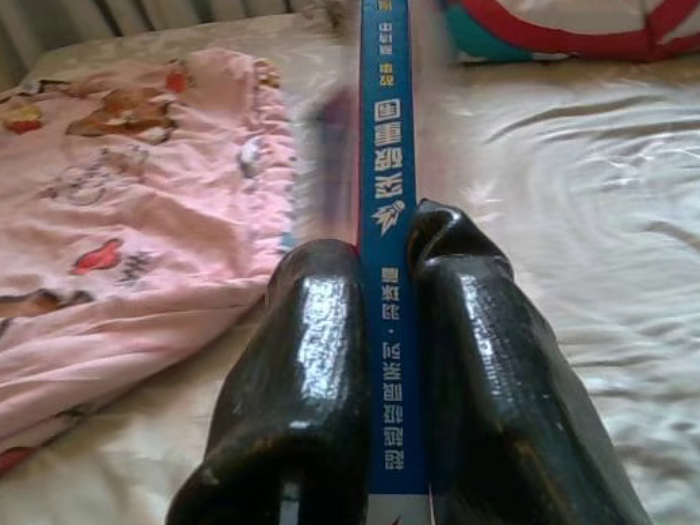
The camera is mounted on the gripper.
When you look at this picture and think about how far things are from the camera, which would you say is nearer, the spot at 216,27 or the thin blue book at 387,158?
thin blue book at 387,158

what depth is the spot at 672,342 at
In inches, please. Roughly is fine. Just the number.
19

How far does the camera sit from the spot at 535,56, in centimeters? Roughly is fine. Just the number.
92

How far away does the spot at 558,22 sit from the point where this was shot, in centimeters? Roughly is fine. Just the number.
87

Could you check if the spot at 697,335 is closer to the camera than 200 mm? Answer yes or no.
no

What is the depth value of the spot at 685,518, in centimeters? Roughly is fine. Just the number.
38

